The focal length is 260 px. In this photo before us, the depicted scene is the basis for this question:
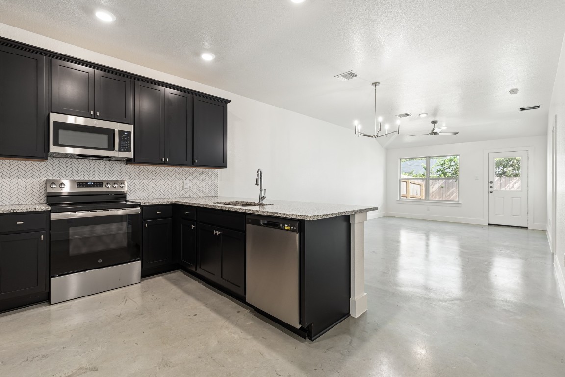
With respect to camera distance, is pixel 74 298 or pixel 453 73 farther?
pixel 453 73

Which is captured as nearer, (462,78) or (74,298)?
(74,298)

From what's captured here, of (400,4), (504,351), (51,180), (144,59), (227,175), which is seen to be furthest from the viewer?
(227,175)

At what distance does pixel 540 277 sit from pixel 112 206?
513 cm

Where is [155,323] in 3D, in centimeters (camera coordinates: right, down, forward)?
(-104, 111, 212)

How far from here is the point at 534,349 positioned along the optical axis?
71.1 inches

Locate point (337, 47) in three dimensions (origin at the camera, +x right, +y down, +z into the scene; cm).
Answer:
(63, -161, 295)

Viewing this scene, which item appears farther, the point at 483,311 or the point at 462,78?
the point at 462,78

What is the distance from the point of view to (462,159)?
7891 mm

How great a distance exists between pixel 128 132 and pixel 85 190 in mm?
818

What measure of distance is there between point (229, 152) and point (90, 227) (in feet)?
7.47

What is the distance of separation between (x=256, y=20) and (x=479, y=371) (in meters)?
3.26

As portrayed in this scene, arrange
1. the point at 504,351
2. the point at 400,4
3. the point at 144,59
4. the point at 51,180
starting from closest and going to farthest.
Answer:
the point at 504,351
the point at 400,4
the point at 51,180
the point at 144,59

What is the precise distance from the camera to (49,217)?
2443mm

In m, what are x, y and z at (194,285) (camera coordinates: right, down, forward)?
(-1.00, 1.10, 2.93)

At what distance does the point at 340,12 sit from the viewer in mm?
2371

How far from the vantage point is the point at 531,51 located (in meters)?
2.95

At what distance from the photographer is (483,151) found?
7559 millimetres

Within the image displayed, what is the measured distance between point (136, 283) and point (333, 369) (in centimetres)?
243

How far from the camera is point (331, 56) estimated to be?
3.15 metres

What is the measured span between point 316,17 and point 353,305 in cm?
268

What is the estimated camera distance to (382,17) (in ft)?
7.95

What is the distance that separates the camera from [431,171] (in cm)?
856
